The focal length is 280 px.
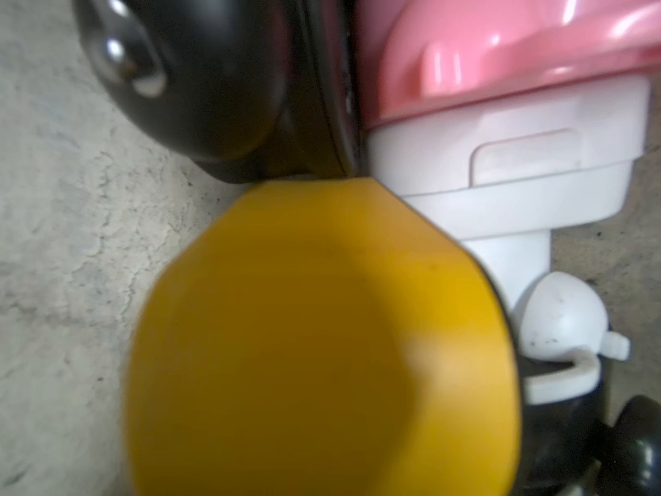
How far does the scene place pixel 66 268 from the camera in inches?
3.41

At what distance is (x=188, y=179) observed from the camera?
0.11 meters

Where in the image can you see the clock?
(200,85)

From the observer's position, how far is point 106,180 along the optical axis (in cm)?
9.1

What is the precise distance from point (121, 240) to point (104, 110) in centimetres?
3.9

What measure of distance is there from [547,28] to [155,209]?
0.12 m

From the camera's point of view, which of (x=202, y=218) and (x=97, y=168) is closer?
(x=97, y=168)

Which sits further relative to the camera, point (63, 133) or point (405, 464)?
point (63, 133)

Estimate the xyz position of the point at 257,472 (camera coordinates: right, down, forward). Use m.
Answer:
(-0.015, 0.042, 0.054)

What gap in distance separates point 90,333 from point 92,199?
4.2 centimetres

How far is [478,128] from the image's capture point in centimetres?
7.2

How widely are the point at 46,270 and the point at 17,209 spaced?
0.02m

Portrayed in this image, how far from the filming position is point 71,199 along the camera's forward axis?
8.6 cm

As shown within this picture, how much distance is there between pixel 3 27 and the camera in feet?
0.24

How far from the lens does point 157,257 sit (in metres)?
0.10

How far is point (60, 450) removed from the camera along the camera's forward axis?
0.09 metres

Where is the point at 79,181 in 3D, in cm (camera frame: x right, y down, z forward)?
(-7.8, -1.9, 8.7)
